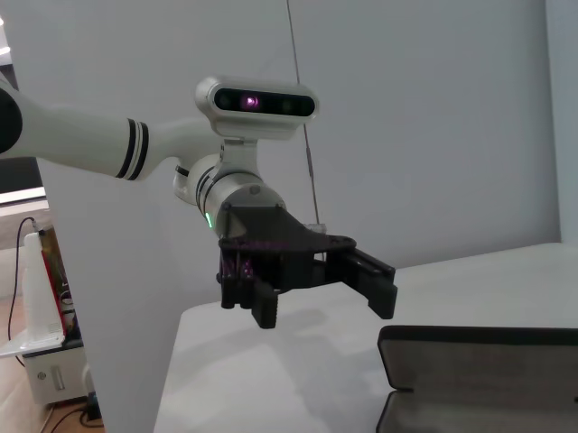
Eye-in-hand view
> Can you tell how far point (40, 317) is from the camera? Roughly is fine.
Roughly 186 cm from the viewpoint.
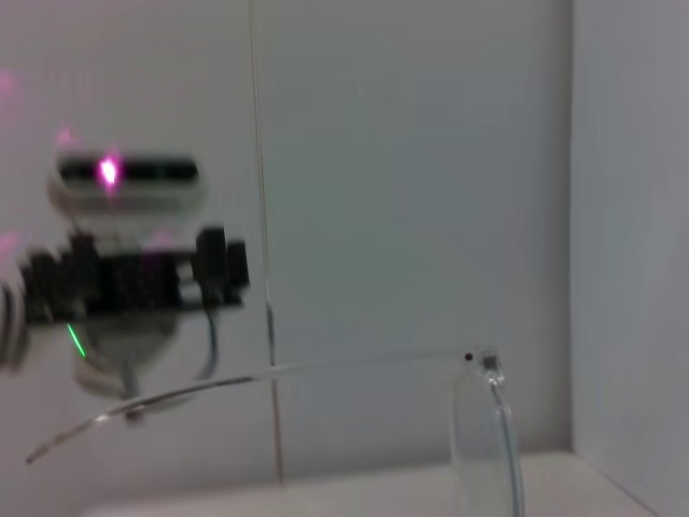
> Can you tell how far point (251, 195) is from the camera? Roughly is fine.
Roughly 70 cm from the viewpoint.
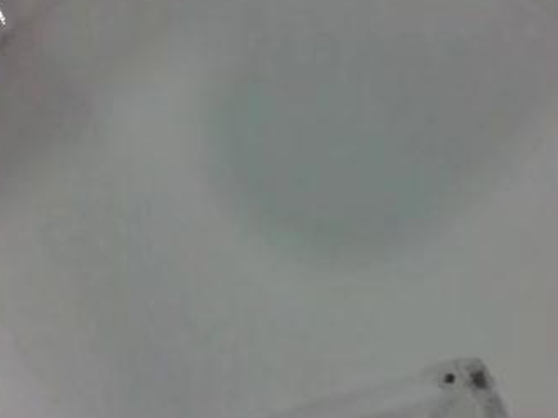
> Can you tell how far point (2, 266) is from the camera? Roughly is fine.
Roughly 24 cm from the viewpoint.
